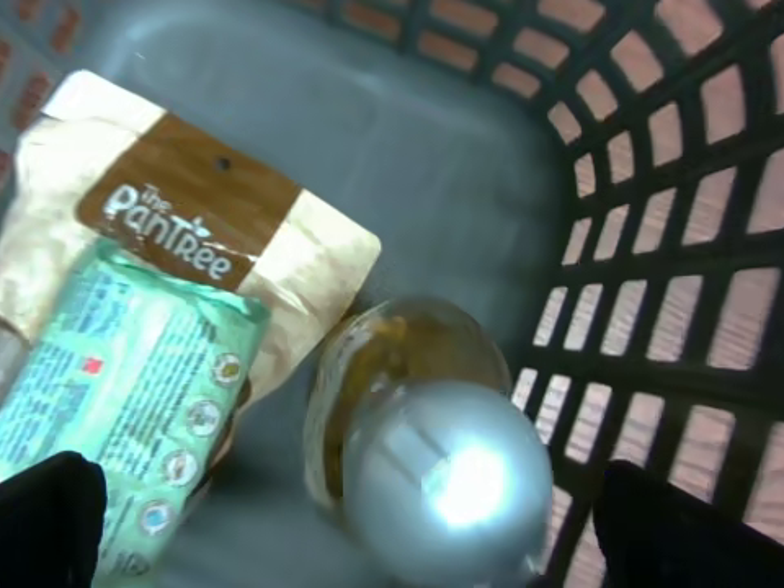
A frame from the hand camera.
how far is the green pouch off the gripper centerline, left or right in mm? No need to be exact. left by 76 millimeters
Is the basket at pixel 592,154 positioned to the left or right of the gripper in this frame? right
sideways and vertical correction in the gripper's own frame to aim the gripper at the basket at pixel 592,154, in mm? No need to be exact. right by 102 millimeters, up by 29 millimeters
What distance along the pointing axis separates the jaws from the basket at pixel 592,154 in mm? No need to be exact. ~149 millimeters
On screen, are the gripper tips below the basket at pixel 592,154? yes
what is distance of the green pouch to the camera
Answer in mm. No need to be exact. ~185 millimeters
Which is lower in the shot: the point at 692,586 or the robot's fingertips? the point at 692,586
